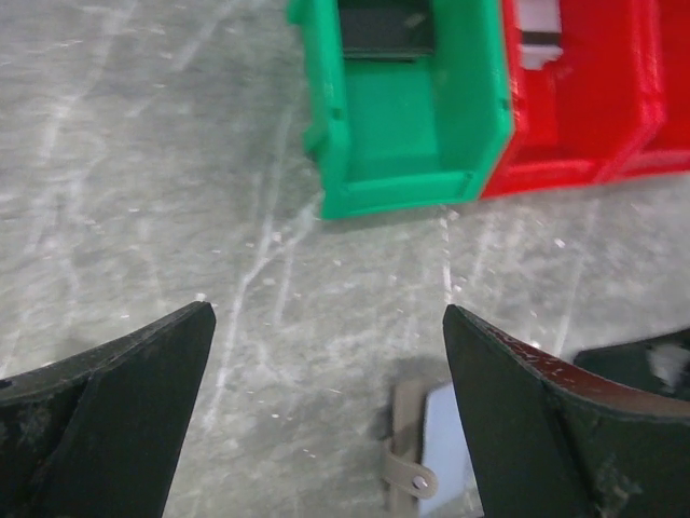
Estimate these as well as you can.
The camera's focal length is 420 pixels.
Q1. depth from camera for the spot at (187, 116)
1. 59 centimetres 2. 28 centimetres
A1. 2.

Q2. How far does the spot at (267, 457) lie from the point of view of this shot?
1. 12 centimetres 2. 31 centimetres 3. 19 centimetres
A2. 2.

Q3. Less than 21 centimetres between the lens and the spot at (579, 150)?
1. No 2. Yes
A3. 1.

Q4. Calculate the distance from the spot at (628, 126) to the spot at (579, 150).
1. 2 centimetres 2. 4 centimetres 3. 10 centimetres 4. 1 centimetre
A4. 2.

Q5. How far back from the lens is the spot at (300, 396)?
1. 31 centimetres 2. 15 centimetres
A5. 1.

Q6. Of the two, the spot at (628, 126) and the spot at (646, 329), which one is farther back?
1. the spot at (628, 126) 2. the spot at (646, 329)
A6. 2.

Q7. distance camera the spot at (177, 171)
1. 13 centimetres 2. 19 centimetres 3. 42 centimetres 4. 28 centimetres
A7. 4.

